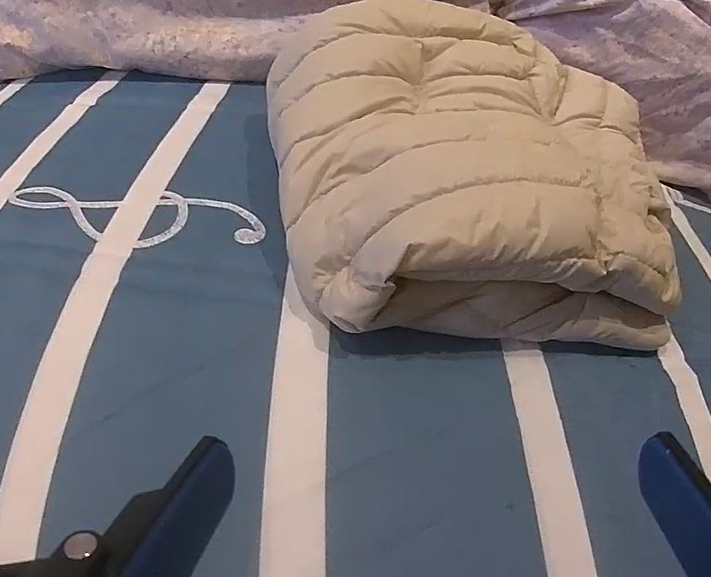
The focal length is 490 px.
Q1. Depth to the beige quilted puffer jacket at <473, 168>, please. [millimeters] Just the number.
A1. 261

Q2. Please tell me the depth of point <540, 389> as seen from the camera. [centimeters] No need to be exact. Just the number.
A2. 27

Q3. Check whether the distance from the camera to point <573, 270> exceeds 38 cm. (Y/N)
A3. N

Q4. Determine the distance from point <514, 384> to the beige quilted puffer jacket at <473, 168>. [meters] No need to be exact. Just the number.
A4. 0.13

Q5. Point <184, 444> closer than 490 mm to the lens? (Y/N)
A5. Y

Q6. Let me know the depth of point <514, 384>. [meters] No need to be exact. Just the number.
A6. 0.27

